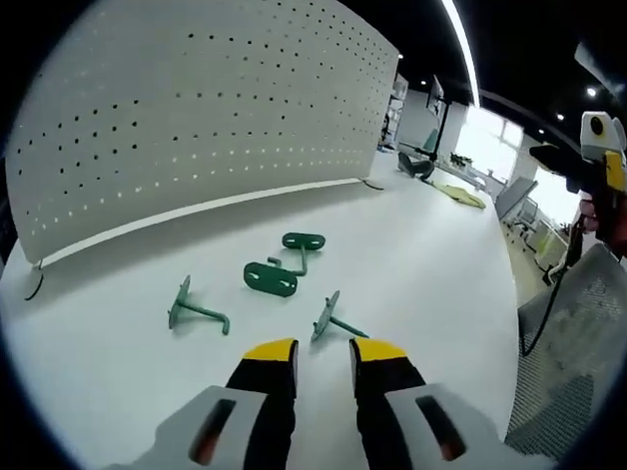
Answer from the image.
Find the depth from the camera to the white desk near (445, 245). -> 301mm
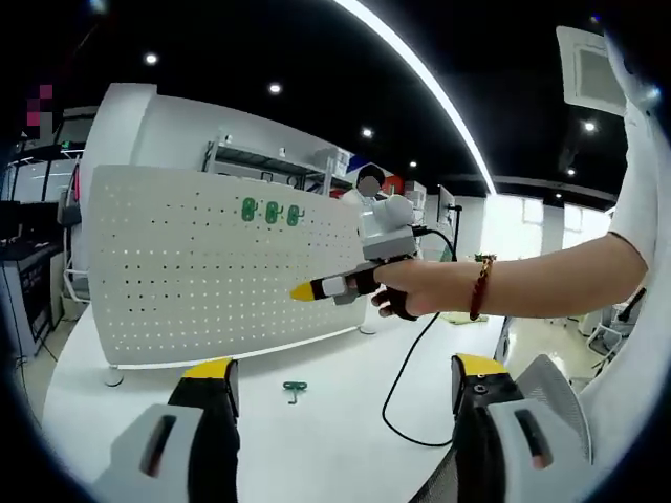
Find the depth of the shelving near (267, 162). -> 2418mm
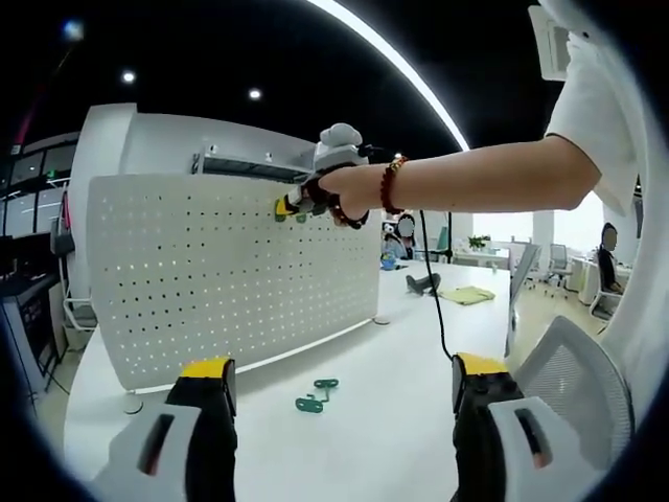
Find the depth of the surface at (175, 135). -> 1838mm
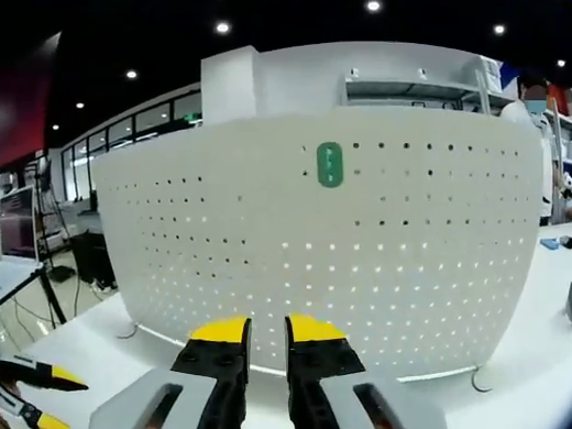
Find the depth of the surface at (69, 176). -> 4140mm
